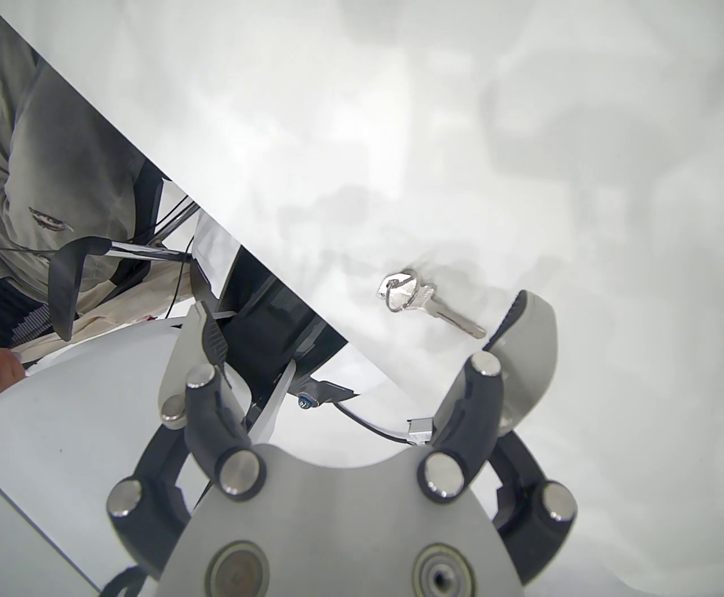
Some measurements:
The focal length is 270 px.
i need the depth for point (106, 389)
About 21.8 centimeters.
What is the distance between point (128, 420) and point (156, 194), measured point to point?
About 44.3 centimeters.
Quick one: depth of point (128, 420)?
It's about 21.2 centimeters away.
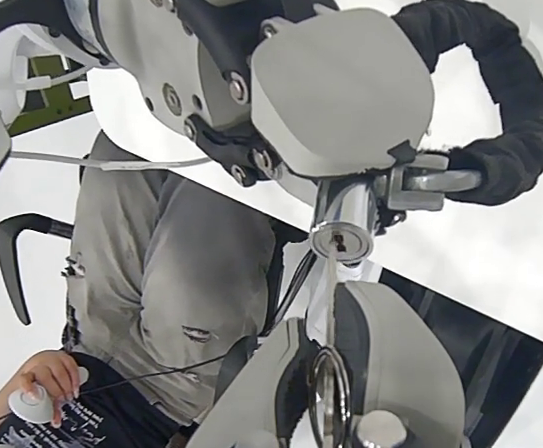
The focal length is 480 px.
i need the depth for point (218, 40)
About 14.9 centimeters.
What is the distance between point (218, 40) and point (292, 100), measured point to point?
About 3.2 centimeters.
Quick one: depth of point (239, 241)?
It's about 77.3 centimeters away.
